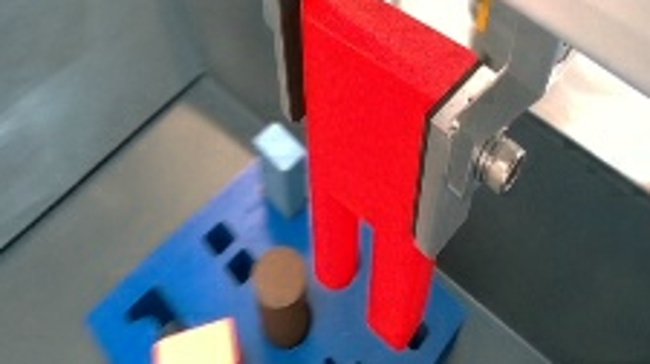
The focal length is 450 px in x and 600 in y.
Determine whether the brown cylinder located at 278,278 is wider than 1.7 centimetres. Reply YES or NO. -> YES
